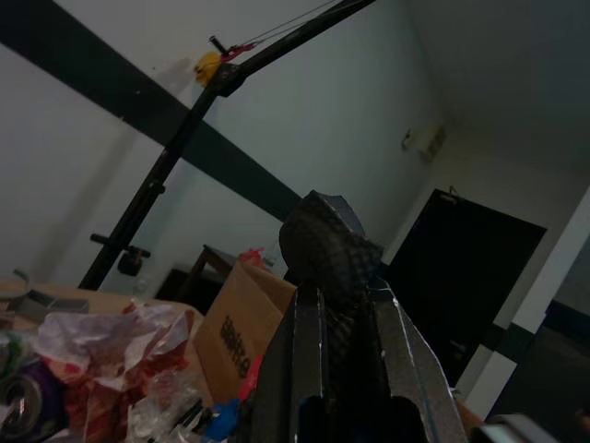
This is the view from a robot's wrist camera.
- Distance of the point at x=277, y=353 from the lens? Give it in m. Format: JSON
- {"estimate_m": 0.072}
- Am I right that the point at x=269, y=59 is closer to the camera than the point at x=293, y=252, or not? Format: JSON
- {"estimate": false}
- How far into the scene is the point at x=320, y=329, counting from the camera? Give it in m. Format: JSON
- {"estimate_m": 0.075}
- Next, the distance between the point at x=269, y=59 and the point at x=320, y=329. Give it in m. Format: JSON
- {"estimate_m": 1.341}
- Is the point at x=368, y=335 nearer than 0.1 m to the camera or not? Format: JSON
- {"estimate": true}
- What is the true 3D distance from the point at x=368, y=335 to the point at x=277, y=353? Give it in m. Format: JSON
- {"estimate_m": 0.020}
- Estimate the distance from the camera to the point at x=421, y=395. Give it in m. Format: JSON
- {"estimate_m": 0.063}
